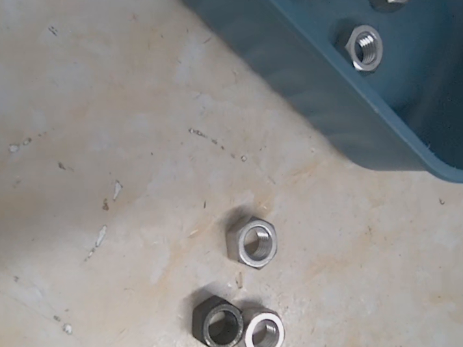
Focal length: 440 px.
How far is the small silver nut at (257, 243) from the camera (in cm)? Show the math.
Real span ≈ 2.8 cm
Opposite edges: (228, 231), (276, 251)
Span in the image = √((276 − 228)² + (251 − 231)²) = 52 px
Distance = focal length × real span ÷ span in the image = 440 × 2.8 ÷ 52 = 23.7 cm
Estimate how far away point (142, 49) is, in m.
0.21
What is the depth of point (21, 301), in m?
0.19
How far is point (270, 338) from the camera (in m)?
0.23
